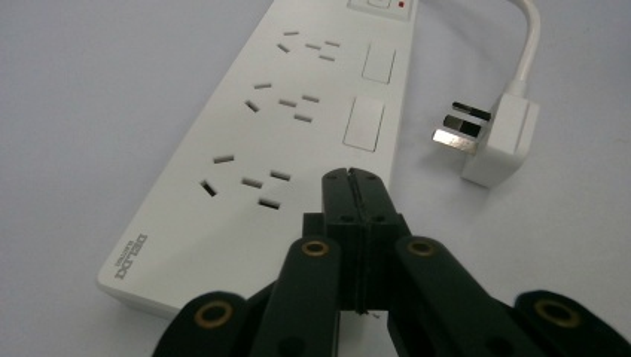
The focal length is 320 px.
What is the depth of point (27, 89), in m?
0.168
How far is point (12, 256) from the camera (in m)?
0.123
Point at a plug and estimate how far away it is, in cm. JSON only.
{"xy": [491, 136], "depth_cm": 13.4}
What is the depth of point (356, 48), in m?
0.171
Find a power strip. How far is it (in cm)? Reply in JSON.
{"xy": [298, 119], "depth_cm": 14.0}
